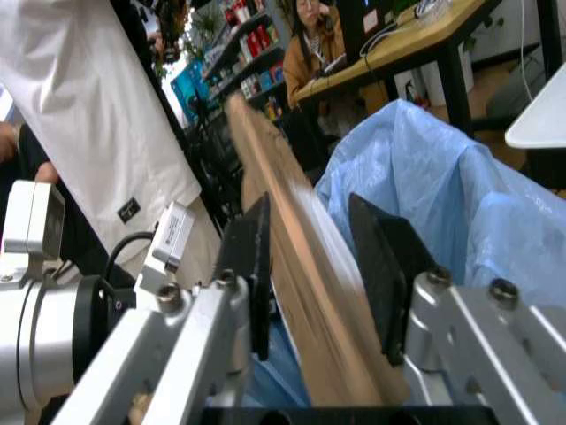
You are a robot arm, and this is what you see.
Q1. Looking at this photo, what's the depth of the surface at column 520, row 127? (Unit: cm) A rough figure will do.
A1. 30

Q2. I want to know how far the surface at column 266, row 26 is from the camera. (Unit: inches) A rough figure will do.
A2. 96

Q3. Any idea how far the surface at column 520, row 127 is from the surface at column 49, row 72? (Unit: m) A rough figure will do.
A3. 0.86

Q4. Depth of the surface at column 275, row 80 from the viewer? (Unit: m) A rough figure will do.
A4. 2.53

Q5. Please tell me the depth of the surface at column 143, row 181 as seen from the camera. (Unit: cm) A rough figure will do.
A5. 73

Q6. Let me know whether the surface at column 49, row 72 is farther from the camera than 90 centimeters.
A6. No

